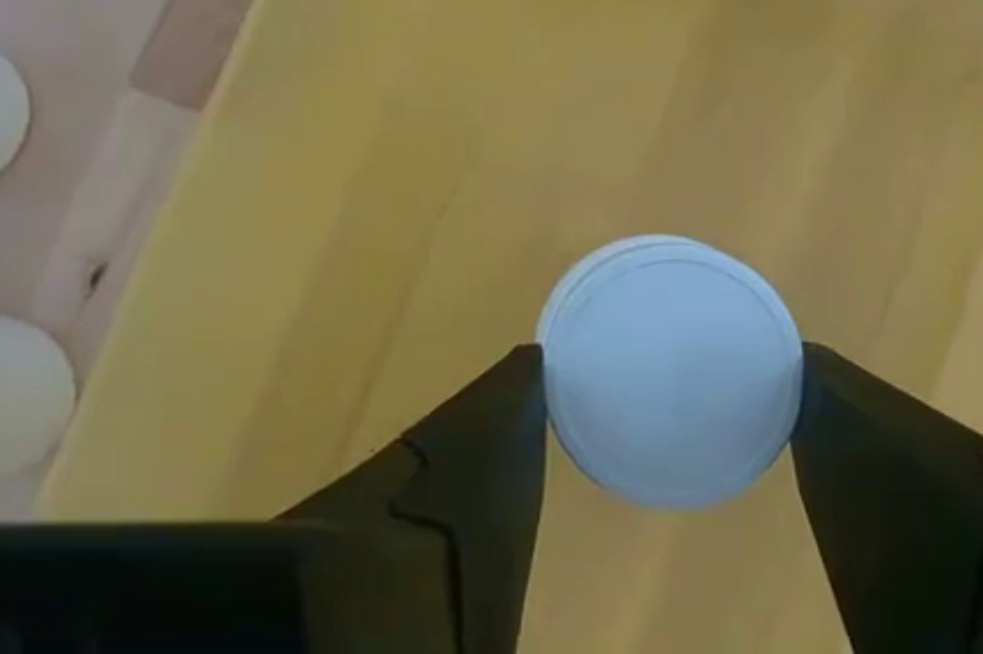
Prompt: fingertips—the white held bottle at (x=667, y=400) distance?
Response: 0.9 centimetres.

